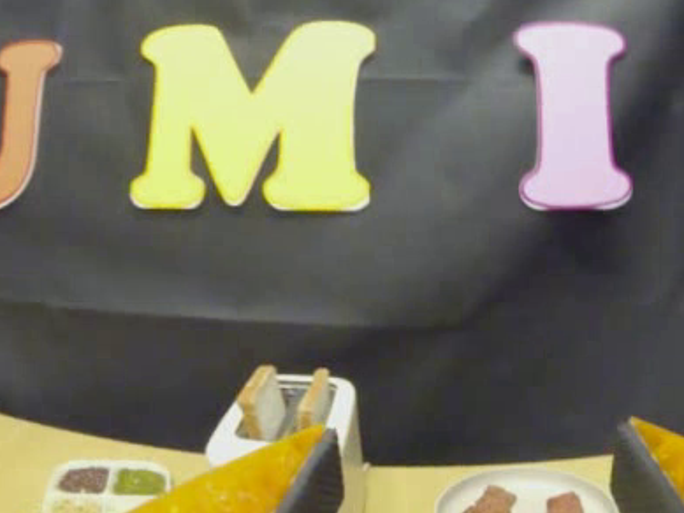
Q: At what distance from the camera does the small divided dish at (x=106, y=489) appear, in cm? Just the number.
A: 60.5
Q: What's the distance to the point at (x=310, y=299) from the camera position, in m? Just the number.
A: 0.795
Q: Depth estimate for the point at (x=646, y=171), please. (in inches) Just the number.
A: 28.5
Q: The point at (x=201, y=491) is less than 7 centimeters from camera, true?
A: No.
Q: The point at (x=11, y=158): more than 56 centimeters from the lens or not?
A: Yes.
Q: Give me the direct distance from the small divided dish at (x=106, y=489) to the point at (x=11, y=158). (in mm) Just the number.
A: 565
